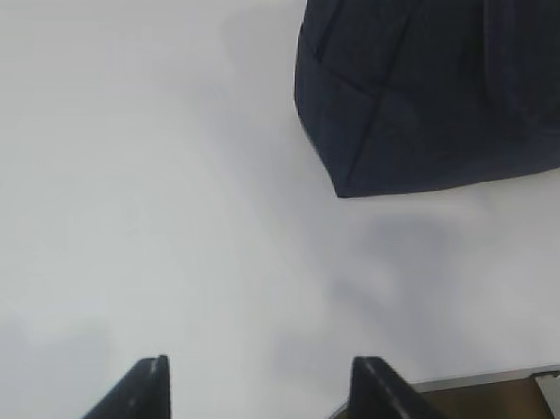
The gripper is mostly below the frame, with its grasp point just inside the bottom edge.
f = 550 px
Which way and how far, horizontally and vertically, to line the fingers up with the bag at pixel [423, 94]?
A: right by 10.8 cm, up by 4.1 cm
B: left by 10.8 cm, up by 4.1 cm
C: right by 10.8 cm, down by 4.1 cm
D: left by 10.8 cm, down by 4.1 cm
A
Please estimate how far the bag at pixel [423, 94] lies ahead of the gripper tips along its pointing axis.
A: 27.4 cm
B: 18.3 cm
A
